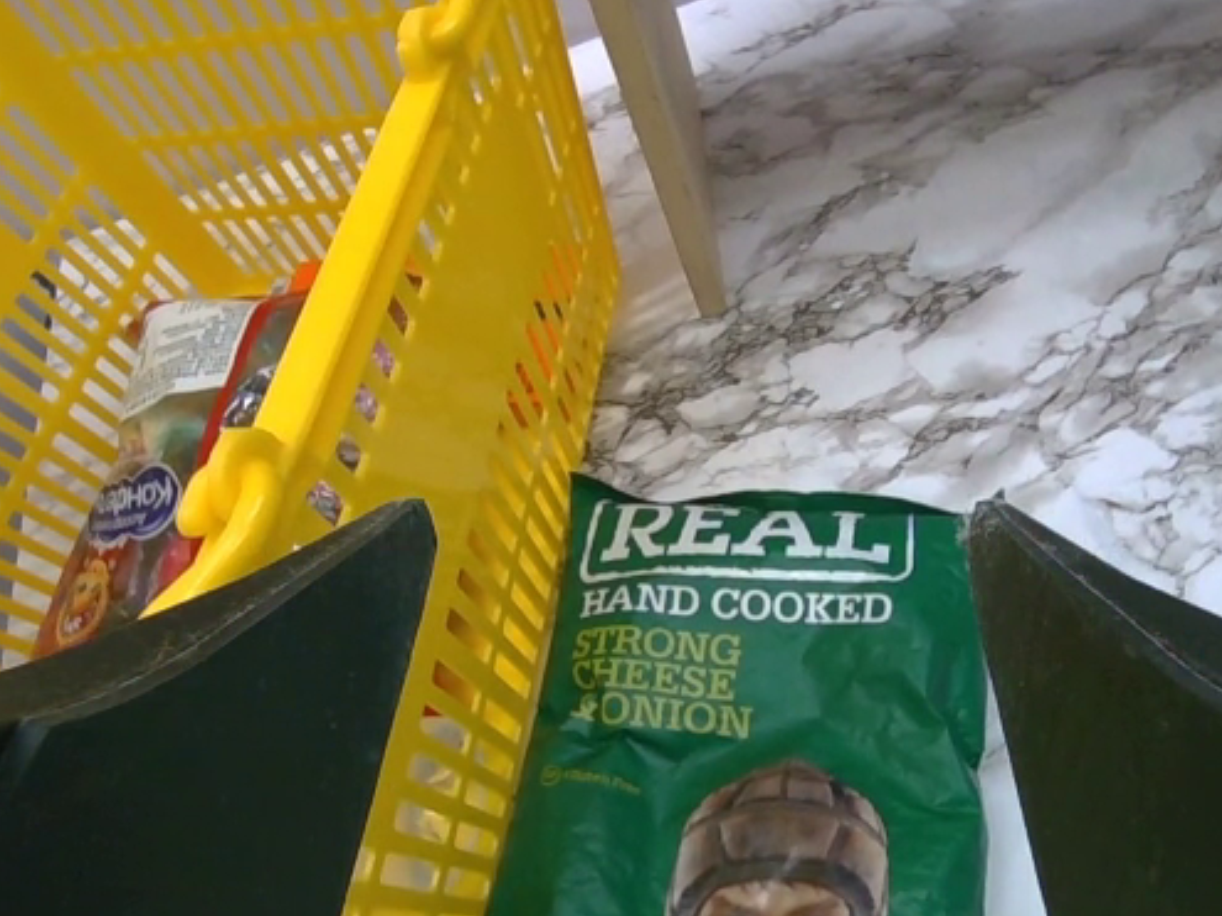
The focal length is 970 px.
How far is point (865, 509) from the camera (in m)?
0.397
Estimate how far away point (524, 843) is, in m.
0.336
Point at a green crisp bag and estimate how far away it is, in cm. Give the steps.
Pixel: (749, 811)
Edges: (534, 731), (978, 757)
Size in the image = √((978 - 534)² + (757 - 731)²) = 445 px
Real size ≈ 16.3 cm
Depth = focal length × real size / size in the image = 970 × 16.3 / 445 = 35.5 cm
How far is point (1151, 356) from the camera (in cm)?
44.9
